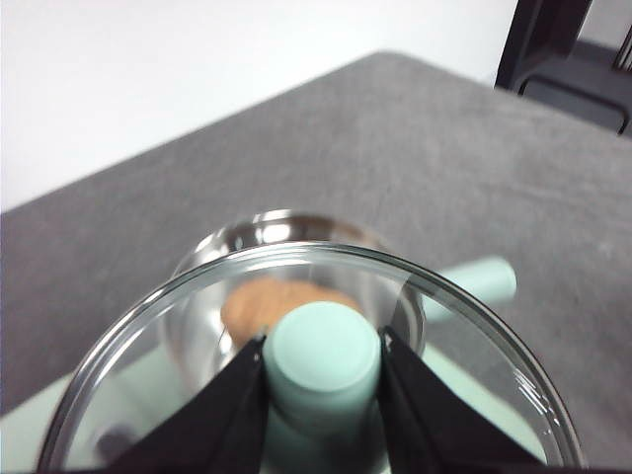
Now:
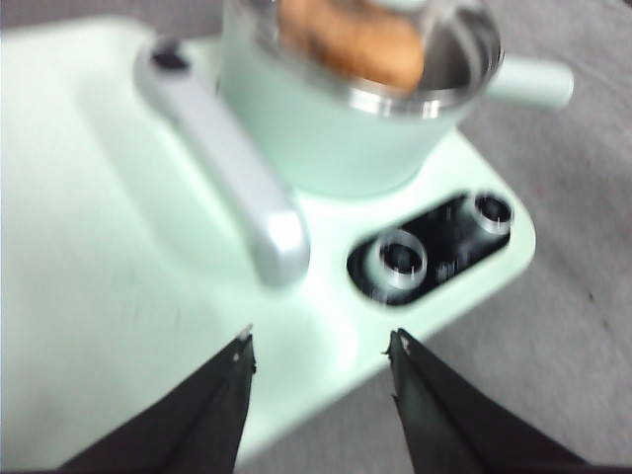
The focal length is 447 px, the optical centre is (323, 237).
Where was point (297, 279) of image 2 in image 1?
out of view
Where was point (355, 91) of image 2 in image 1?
hidden
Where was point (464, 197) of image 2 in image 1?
hidden
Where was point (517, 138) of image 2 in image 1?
hidden
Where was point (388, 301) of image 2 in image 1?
out of view
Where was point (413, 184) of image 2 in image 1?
hidden
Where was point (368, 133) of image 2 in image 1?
hidden
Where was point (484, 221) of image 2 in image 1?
hidden
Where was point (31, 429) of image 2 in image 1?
out of view
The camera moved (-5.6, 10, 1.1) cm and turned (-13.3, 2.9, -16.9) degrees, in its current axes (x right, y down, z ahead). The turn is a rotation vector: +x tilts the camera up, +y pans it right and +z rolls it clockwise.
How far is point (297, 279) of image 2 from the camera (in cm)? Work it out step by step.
Same point in image 1: out of view, so can't triangulate
Depth by eye: about 20.6 cm
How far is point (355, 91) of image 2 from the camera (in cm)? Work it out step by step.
Same point in image 1: hidden, so can't triangulate
Depth by eye: about 20.9 cm
